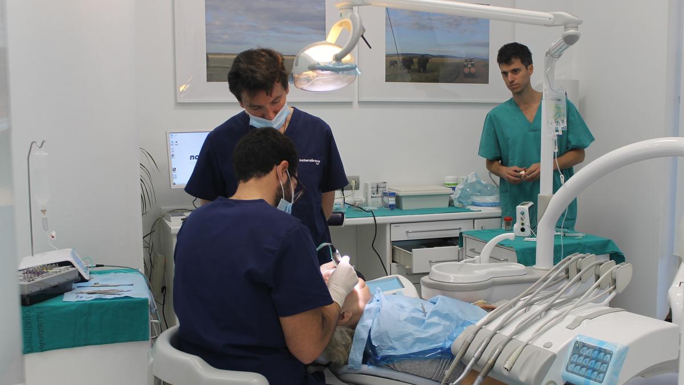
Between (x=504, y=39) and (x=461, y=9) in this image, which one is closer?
(x=461, y=9)

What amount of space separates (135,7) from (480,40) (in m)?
2.34

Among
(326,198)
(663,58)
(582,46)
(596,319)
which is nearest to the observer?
(596,319)

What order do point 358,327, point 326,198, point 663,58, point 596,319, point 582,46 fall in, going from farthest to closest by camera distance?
point 582,46, point 663,58, point 326,198, point 358,327, point 596,319

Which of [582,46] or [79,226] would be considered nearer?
[79,226]

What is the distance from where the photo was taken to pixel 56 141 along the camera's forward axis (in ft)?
8.07

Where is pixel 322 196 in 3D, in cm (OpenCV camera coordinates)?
(-8, 2, 235)

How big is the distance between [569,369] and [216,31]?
3012 millimetres

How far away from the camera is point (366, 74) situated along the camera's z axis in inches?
157

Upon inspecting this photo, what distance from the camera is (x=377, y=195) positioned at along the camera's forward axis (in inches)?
153

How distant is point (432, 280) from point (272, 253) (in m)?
0.71

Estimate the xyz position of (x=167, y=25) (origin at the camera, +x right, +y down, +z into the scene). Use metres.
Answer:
(-1.05, -1.00, 3.57)

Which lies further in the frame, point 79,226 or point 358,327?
point 79,226

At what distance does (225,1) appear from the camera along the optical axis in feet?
12.0

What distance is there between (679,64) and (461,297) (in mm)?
2502

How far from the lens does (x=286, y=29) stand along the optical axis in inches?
149

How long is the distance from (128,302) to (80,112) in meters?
0.94

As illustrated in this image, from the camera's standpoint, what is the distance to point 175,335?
1.54 metres

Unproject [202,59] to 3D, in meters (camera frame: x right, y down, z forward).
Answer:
(-0.86, -0.82, 3.64)

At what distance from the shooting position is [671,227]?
11.6ft

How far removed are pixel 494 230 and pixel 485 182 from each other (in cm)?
79

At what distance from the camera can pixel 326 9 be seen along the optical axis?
389 cm

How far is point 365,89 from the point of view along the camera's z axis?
158 inches
